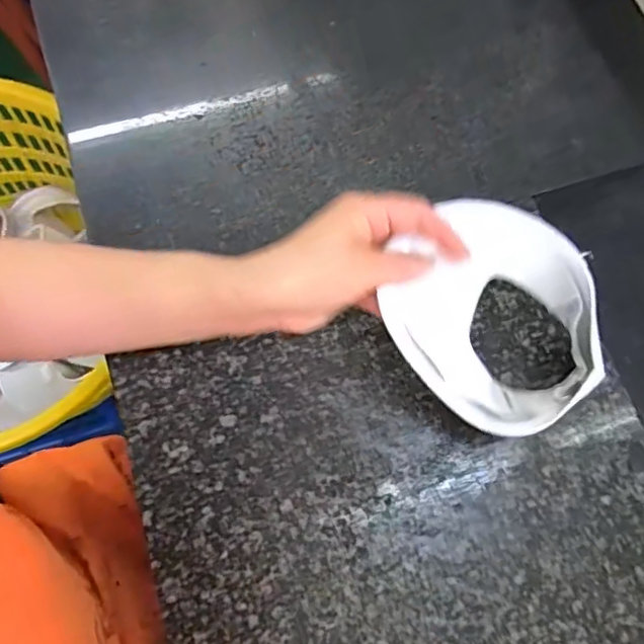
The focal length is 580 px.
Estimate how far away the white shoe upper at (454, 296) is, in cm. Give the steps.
Opposite edges: (491, 200), (491, 434)
Actual size ≈ 15.2 cm
Size in pixels = 434 - 200 = 234 px
Distance = focal length × actual size / size in pixels = 580 × 15.2 / 234 = 37.7 cm
